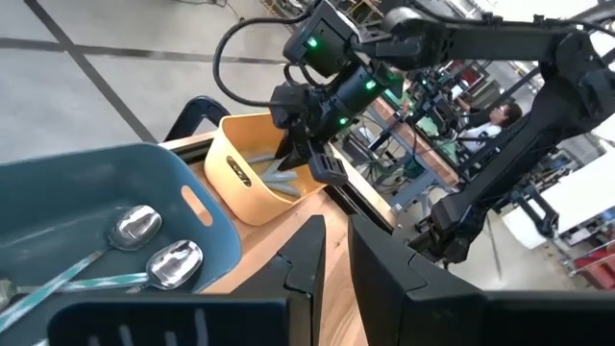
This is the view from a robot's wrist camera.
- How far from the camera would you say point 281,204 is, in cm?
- Looks like 37.9 centimetres.
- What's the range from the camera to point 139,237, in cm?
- 29.3 centimetres.
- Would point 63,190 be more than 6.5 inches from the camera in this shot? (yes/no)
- Yes.
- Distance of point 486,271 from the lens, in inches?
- Roughly 134.0 inches.
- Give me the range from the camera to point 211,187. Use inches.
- Its depth is about 16.3 inches.
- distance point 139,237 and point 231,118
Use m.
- Approximately 0.184 metres.
